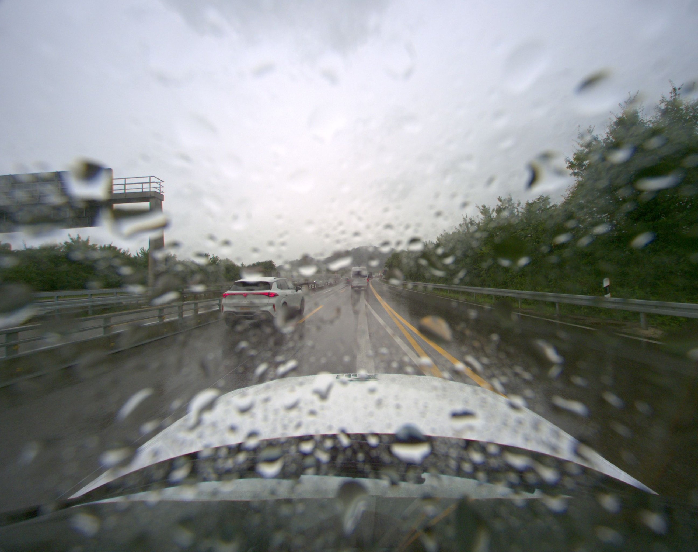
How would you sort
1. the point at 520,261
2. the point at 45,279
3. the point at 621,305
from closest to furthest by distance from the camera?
the point at 621,305 → the point at 520,261 → the point at 45,279

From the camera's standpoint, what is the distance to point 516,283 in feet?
55.8

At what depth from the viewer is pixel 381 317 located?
9.48 meters

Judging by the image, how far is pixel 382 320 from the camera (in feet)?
29.1

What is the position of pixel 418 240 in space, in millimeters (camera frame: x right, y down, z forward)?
(11036, -5691, 44764)

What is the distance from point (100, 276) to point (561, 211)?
5386 cm

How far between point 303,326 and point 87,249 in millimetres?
48130

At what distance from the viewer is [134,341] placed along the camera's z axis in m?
6.11

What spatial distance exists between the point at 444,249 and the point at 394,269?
4400 centimetres

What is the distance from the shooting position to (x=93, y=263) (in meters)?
37.5

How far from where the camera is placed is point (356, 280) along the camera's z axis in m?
28.0

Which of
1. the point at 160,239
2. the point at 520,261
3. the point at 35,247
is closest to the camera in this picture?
the point at 520,261

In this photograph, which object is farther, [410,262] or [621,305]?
[410,262]

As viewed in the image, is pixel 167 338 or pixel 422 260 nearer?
pixel 167 338

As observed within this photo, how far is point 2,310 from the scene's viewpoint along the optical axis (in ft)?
30.1

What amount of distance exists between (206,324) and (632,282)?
15028mm

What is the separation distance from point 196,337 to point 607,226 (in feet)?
58.0

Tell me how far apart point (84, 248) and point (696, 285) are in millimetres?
56514

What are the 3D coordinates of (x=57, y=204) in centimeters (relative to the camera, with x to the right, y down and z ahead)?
(-2091, -485, 1844)

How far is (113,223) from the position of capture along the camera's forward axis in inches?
757

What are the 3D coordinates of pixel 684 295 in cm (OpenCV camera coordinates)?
(1054, 64, 833)

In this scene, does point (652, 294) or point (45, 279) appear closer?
point (652, 294)

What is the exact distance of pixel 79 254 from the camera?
36255 mm
